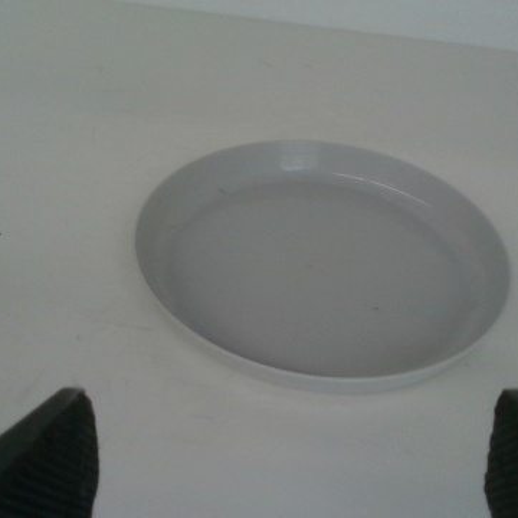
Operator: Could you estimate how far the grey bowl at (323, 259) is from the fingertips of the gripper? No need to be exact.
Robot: 9 inches
